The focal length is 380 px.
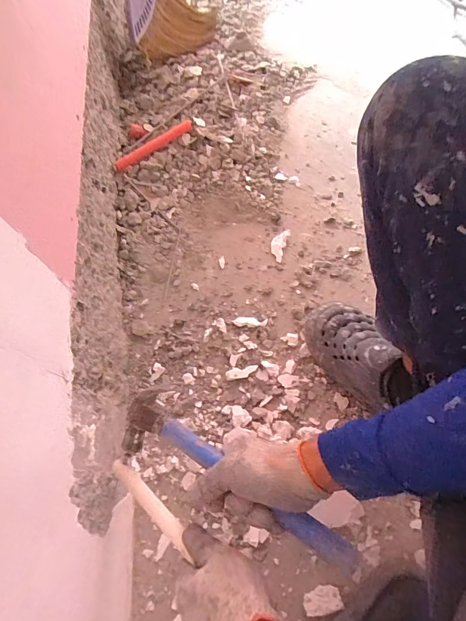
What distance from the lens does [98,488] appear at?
19.08 inches

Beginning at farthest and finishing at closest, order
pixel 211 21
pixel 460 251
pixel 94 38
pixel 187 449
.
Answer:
pixel 211 21, pixel 94 38, pixel 187 449, pixel 460 251

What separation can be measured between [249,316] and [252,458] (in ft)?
1.144

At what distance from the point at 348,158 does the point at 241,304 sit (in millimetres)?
424

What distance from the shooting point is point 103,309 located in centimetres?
62.0

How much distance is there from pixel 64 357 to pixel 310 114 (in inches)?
31.90

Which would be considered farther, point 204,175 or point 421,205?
point 204,175

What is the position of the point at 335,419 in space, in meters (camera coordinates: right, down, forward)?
(0.169, 0.180, 0.622)

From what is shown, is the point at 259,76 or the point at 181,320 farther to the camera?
the point at 259,76

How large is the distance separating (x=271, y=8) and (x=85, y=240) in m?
1.004

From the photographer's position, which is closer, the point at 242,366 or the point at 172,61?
the point at 242,366

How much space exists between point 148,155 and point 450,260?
2.270 ft

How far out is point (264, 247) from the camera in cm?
76.7

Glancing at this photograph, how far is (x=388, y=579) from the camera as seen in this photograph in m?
0.502

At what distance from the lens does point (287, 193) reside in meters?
0.816

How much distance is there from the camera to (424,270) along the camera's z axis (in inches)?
13.36

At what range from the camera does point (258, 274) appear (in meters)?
0.742

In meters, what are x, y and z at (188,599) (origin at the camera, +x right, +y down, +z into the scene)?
(-0.043, 0.282, 0.367)

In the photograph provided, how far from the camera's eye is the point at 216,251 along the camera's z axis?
2.523 ft

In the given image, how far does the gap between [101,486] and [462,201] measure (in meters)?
0.519

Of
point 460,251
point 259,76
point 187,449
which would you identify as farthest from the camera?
point 259,76

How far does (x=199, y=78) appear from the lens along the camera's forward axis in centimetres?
94.5

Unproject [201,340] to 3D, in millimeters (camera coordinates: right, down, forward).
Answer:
(-58, 55, 694)
